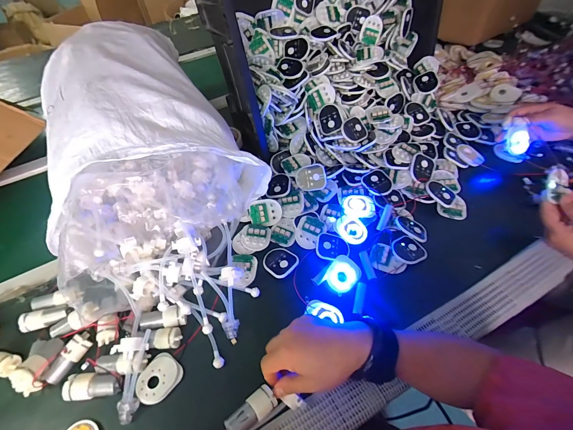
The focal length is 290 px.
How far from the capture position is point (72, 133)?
43.4 cm

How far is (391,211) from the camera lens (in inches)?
20.85

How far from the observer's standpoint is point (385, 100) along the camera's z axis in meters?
0.635

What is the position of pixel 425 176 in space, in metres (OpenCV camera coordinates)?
(0.270, -0.074, 0.561)

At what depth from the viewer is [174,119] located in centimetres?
48.5

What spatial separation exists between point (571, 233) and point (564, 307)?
293 mm

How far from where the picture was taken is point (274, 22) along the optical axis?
23.00 inches

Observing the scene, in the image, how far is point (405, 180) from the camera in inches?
21.85

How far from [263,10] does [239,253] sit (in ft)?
1.546

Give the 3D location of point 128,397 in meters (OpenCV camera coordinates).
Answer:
(-0.200, 0.230, 0.365)

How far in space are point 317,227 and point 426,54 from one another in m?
0.492

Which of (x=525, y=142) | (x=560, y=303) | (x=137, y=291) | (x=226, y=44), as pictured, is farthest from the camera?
(x=560, y=303)

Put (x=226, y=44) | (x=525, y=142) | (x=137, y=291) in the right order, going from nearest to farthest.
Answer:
(x=137, y=291) < (x=226, y=44) < (x=525, y=142)

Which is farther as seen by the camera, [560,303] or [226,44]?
[560,303]

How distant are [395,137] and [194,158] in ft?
1.333

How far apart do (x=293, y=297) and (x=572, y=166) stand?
0.699 meters

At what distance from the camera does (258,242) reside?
49.3 centimetres

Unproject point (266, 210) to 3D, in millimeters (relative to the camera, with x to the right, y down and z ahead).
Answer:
(-36, -7, 526)

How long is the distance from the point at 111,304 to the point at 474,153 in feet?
2.441

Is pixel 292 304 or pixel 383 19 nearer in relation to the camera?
pixel 292 304

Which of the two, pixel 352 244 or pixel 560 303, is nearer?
pixel 352 244

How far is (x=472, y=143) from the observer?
2.072 ft

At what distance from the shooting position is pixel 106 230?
0.466m
